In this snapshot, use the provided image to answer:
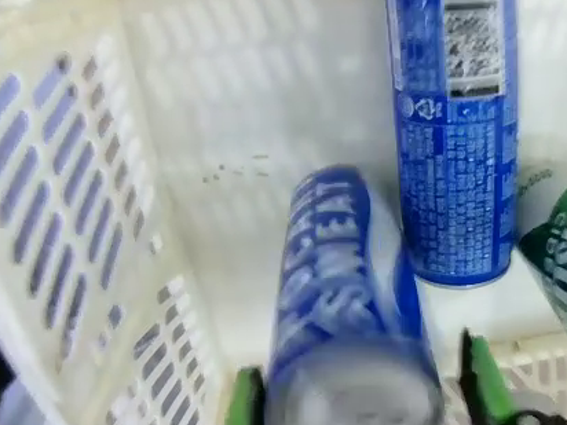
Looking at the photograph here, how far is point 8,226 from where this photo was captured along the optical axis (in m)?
0.129

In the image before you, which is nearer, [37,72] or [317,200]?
[37,72]

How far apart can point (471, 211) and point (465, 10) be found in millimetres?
78

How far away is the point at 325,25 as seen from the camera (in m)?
0.209

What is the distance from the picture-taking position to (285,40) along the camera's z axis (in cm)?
21.3

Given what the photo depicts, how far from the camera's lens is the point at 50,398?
5.17 inches

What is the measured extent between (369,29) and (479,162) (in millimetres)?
78

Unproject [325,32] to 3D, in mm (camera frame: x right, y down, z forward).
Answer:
(17, -80, 210)

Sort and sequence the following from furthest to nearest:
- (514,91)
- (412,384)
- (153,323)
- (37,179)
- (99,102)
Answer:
(153,323) → (99,102) → (514,91) → (37,179) → (412,384)

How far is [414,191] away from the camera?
0.195m

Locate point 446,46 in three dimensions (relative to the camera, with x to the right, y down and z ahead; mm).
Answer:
(55, -59, 161)

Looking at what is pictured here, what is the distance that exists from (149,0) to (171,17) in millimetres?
13

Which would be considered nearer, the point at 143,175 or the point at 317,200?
the point at 317,200

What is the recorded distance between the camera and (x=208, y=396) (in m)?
0.271

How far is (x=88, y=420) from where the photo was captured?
149 millimetres

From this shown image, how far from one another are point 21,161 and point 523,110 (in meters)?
0.214

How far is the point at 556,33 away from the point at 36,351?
0.246 metres

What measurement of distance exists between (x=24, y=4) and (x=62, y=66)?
0.041m

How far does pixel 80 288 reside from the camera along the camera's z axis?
163 mm

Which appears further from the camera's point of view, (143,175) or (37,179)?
(143,175)

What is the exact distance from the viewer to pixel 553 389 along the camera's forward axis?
0.244 m

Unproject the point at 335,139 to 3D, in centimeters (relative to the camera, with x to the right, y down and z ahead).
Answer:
(2.4, -3.5, 23.3)

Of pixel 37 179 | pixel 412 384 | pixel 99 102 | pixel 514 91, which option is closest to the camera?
pixel 412 384
